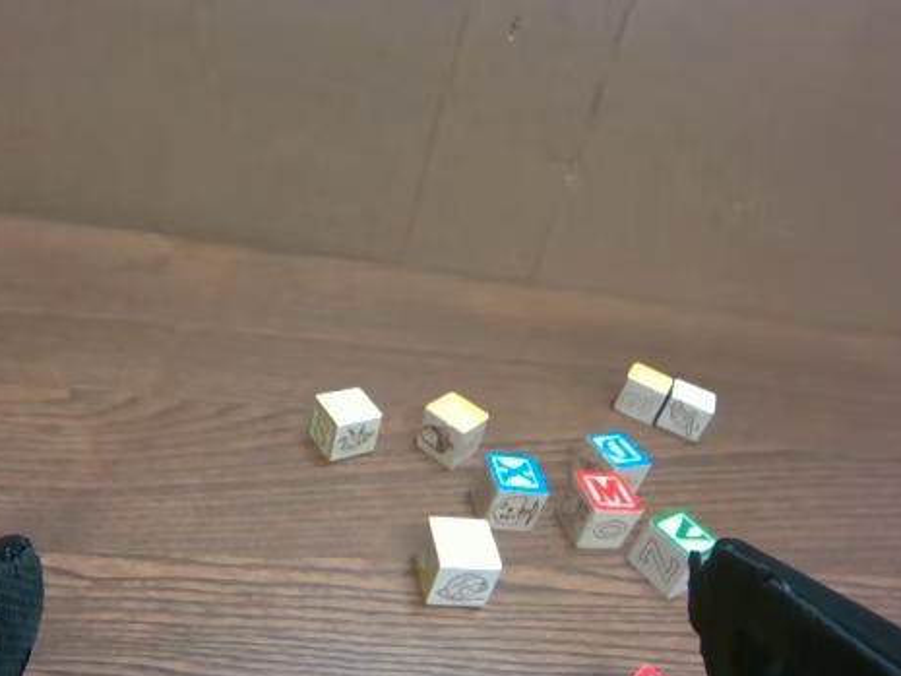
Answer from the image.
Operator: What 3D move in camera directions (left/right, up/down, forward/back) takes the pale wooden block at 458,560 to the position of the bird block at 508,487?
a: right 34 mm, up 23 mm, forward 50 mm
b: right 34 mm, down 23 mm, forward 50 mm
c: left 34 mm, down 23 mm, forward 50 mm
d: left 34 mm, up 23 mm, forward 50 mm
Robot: a
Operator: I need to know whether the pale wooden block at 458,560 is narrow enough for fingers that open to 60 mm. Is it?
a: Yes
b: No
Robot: a
